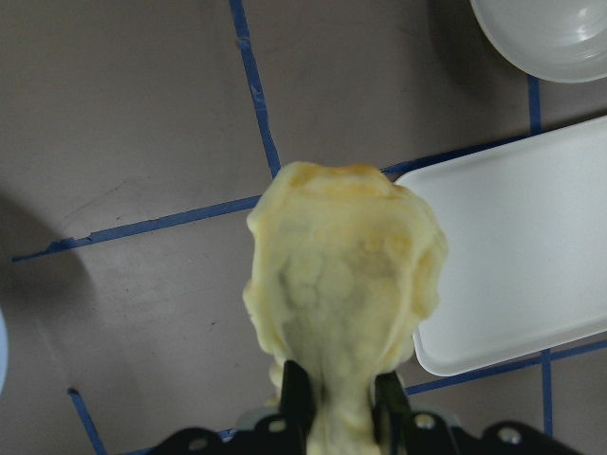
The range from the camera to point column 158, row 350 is 429mm.
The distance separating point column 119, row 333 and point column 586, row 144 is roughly 470mm.
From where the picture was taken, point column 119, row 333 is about 420mm away.
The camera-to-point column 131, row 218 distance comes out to 389mm.
